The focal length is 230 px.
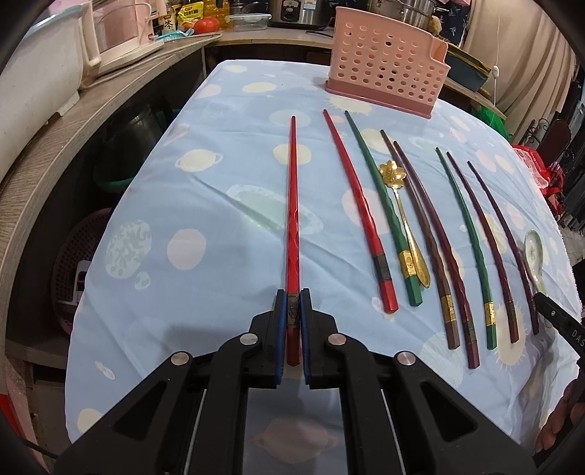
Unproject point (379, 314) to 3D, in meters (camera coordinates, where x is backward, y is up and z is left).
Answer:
(-0.128, -0.049, -0.054)

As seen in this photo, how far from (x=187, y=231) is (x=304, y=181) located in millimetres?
100

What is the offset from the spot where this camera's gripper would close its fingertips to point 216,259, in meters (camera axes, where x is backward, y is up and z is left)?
(-0.009, 0.020, 0.049)

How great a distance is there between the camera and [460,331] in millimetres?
121

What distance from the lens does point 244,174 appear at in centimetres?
18.2

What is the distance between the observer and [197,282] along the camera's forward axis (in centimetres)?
13.1

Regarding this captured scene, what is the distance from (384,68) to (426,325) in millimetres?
332

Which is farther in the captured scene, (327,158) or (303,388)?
(327,158)

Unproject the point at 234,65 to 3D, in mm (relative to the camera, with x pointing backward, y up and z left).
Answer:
(-347, 346, 119)

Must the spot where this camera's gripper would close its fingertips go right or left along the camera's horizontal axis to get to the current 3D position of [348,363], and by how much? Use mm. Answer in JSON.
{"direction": "right", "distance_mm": 17}

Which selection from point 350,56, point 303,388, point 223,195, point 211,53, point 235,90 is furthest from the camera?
point 211,53

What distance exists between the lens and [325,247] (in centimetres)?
15.0

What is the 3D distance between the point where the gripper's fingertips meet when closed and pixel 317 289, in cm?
1.6

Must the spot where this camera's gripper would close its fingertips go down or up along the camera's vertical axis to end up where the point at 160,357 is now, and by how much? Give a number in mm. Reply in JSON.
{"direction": "down", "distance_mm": 37}

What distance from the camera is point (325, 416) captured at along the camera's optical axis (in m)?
0.094

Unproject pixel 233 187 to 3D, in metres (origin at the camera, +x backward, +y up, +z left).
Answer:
(-0.173, 0.039, 0.048)

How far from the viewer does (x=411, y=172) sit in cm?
20.1

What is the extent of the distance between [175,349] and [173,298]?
0.106 feet

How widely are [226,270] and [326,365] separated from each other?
0.303 feet

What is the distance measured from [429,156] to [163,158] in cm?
30.0

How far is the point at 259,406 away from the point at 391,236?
0.478 feet

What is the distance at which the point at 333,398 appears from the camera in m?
0.100

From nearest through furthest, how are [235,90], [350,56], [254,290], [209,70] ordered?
[254,290], [350,56], [235,90], [209,70]

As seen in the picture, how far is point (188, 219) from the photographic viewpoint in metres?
0.154

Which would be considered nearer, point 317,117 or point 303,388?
point 303,388

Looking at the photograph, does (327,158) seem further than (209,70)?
No

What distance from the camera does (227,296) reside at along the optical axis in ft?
0.420
